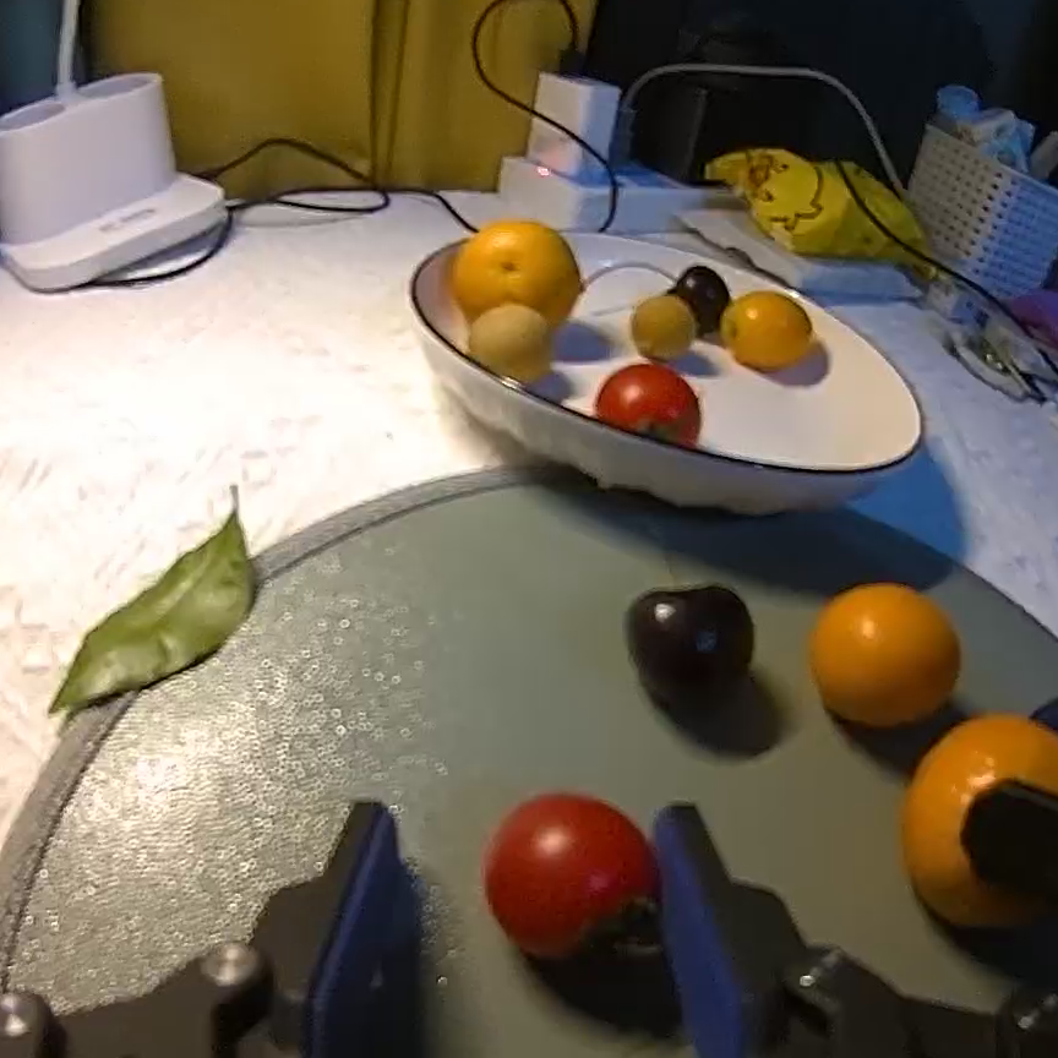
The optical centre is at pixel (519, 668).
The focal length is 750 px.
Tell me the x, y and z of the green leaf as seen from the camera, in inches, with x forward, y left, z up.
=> (5.9, 3.0, 0.1)
